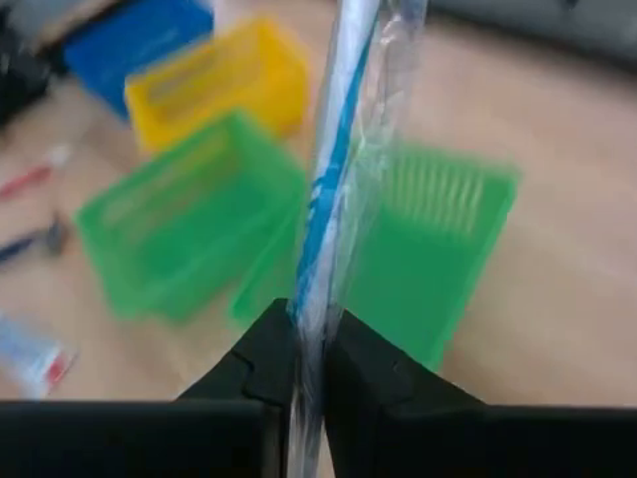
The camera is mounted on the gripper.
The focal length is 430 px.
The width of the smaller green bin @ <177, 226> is 15 centimeters.
